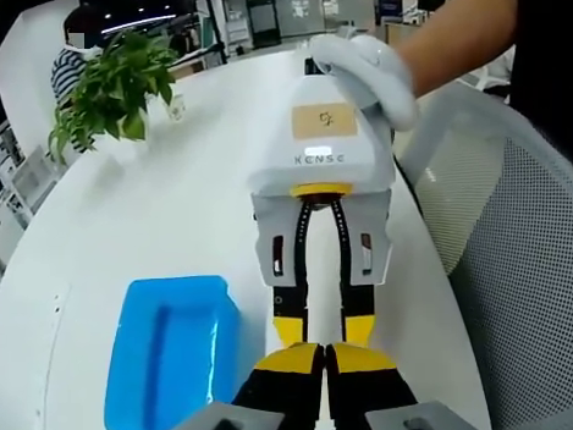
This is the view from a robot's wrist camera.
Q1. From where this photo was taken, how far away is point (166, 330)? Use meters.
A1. approx. 0.247 m

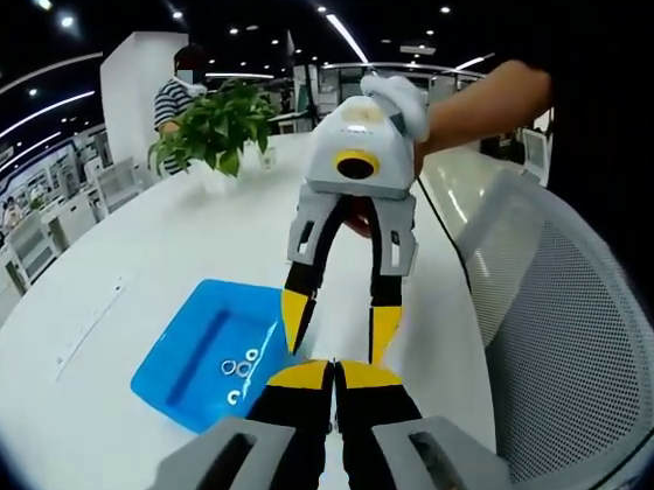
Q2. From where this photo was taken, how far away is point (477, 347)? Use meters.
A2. approx. 0.223 m

